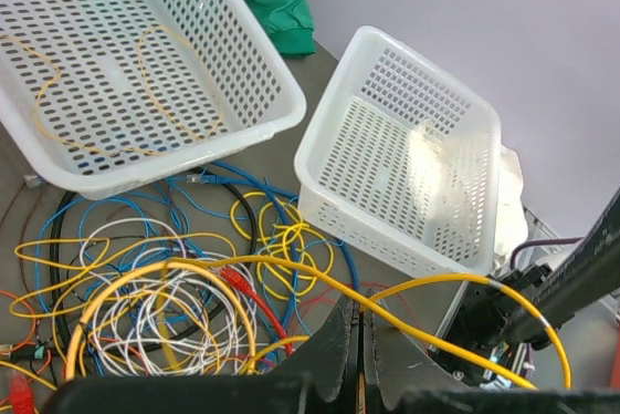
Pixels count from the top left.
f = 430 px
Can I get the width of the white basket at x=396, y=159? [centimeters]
Around 26.8 centimeters, I'd say.
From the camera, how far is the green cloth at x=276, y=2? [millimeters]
I'd say 648 millimeters.
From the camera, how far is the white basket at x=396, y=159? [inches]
The depth is 26.9 inches.
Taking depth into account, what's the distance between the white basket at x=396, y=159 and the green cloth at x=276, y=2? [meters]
Looks like 0.298 meters.
